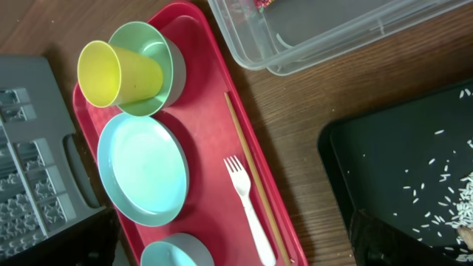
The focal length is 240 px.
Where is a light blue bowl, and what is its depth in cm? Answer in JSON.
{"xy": [163, 254], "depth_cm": 37.5}
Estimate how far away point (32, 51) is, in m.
0.477
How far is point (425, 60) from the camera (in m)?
0.221
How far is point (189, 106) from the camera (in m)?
0.335
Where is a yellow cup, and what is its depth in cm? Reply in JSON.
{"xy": [107, 76], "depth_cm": 31.0}
